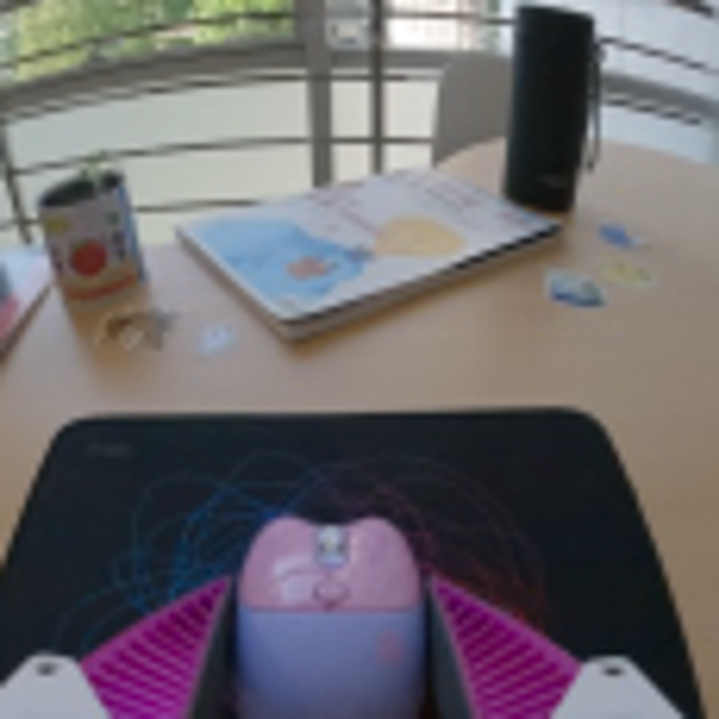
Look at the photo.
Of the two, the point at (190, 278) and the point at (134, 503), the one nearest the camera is the point at (134, 503).
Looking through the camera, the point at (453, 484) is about 248 millimeters away.
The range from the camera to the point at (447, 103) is 1104 millimeters.
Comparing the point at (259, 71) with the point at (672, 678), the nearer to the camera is the point at (672, 678).
